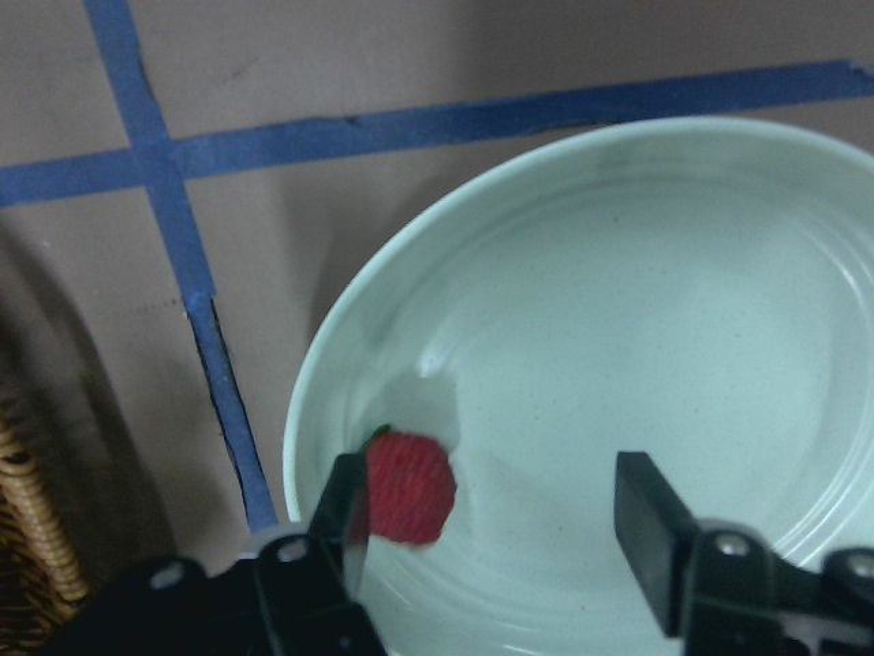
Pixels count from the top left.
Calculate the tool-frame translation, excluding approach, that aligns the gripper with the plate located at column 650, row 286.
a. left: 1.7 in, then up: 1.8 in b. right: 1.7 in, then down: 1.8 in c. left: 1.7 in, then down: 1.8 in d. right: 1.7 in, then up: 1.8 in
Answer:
d.
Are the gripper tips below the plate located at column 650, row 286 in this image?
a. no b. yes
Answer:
b.
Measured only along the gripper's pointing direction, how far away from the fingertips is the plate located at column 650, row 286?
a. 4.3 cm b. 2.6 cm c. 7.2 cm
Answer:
b.
